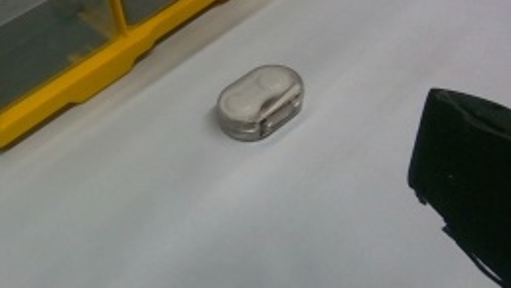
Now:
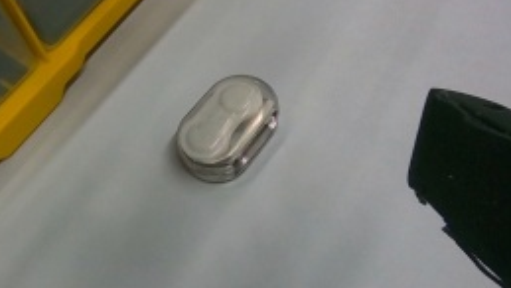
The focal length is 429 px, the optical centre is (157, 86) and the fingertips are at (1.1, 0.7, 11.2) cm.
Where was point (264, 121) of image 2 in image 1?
[289, 99]
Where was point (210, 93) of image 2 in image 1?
[250, 74]
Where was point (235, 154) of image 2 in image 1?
[262, 117]
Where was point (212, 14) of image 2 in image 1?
[263, 26]
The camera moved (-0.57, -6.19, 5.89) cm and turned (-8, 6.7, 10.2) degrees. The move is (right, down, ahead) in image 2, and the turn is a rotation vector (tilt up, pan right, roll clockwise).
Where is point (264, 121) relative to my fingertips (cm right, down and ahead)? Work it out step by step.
In image 1: (289, 99)
Lens distortion: small
With the camera's turn undone = (289, 99) rotated by (8, -6.7, -10.2) degrees = (232, 21)
Disparity in y = 21 - 121 = -100 px
Pixels from centre = 21 - 86 = -65 px
Depth = (focal length × move down - pixels from centre × move ahead) / disparity = (429 × (-6.19) - (-65) × 5.89) / (-100) = (-2655.51 - (-382.85)) / (-100) = -2272.66 / (-100) = 22.7 cm
Right of the camera = (x - centre x) × depth / focal length = (264 - 157) × 22.7 / 429 = 5.7 cm
Down from the camera = (y - centre y) × depth / focal length = (121 - 86) × 22.7 / 429 = 1.9 cm
Offset = (right, down, depth) - fingertips = (5.7, 1.9, 22.7) - (1.1, 0.7, 11.2) = (4.6, 1.2, 11.5) cm
Would the fingertips close on that exact spot? no
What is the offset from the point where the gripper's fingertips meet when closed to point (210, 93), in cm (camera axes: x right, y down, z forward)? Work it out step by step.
In image 1: (250, 74)
Lens distortion: small
With the camera's turn undone = (250, 74) rotated by (8, -6.7, -10.2) degrees = (191, 3)
Disparity in y = 3 - 93 = -90 px
Pixels from centre = 3 - 86 = -83 px
Depth = (focal length × move down - pixels from centre × move ahead) / disparity = (429 × (-6.19) - (-83) × 5.89) / (-90) = (-2655.51 - (-488.87)) / (-90) = -2166.64 / (-90) = 24.1 cm
Right of the camera = (x - centre x) × depth / focal length = (210 - 157) × 24.1 / 429 = 3.0 cm
Down from the camera = (y - centre y) × depth / focal length = (93 - 86) × 24.1 / 429 = 0.4 cm
Offset = (right, down, depth) - fingertips = (3.0, 0.4, 24.1) - (1.1, 0.7, 11.2) = (1.9, -0.3, 12.9) cm
Would the fingertips close on that exact spot? no
